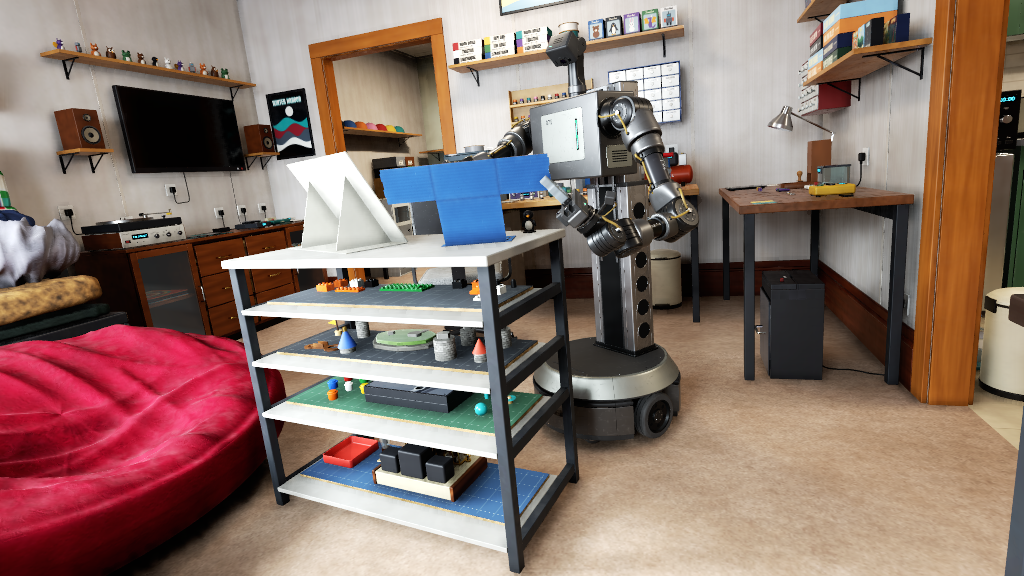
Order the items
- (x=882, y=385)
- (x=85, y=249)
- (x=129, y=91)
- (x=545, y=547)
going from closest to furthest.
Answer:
(x=545, y=547), (x=882, y=385), (x=85, y=249), (x=129, y=91)

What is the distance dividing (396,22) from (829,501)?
4097mm

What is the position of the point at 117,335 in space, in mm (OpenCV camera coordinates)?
(-1521, 183, 2036)

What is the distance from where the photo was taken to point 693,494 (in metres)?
1.554

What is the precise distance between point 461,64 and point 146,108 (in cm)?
216.9

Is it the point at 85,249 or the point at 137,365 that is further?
the point at 85,249

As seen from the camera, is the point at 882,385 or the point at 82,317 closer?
the point at 882,385

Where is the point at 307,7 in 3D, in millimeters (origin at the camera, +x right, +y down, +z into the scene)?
(-1649, -2261, 4258)

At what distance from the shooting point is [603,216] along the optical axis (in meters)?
1.267

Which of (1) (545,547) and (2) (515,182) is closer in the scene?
(2) (515,182)

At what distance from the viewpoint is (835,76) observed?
97.35 inches

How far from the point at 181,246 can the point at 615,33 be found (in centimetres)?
311.2

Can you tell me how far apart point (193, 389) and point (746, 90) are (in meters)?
3.496

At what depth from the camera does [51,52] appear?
3048 mm

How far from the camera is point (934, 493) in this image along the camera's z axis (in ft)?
4.786

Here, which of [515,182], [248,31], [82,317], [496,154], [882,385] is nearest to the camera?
[515,182]

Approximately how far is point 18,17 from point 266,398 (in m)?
3.072

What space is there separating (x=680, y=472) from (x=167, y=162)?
390.7 cm

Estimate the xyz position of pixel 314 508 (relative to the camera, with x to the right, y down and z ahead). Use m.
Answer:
(-0.622, 0.694, 1.663)

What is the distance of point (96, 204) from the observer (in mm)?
3354

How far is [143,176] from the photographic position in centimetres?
364.8

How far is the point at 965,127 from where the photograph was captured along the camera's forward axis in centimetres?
173.2

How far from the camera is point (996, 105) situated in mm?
1704
